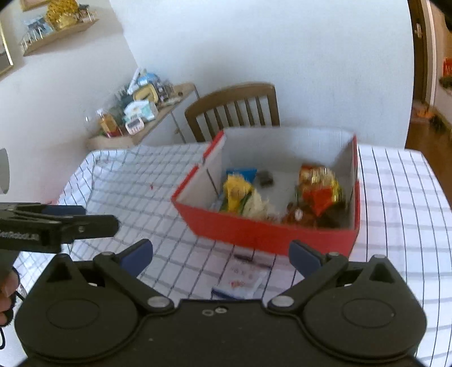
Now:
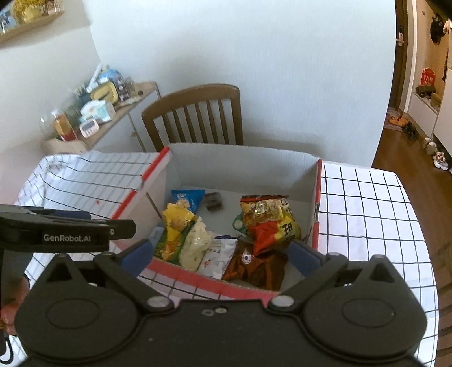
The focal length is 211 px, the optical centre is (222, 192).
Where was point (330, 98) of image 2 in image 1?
[358, 92]
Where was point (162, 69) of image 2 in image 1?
[199, 71]
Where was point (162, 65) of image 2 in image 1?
[199, 68]
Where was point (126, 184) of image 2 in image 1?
[180, 170]
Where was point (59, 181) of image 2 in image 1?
[107, 173]
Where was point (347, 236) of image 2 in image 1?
[383, 204]
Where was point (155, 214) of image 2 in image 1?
[212, 190]
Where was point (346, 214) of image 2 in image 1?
[380, 186]
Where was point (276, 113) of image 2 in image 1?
[310, 109]
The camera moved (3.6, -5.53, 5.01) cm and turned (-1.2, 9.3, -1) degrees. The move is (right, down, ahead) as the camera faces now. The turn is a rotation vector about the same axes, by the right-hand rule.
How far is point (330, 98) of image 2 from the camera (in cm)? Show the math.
Match in image 1: (358, 92)
Lens distortion: too large to triangulate
Depth by eye ≈ 89.6 cm
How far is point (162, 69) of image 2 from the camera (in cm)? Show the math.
Match in image 1: (199, 71)
Lens distortion: too large to triangulate
Depth by eye ≈ 98.2 cm
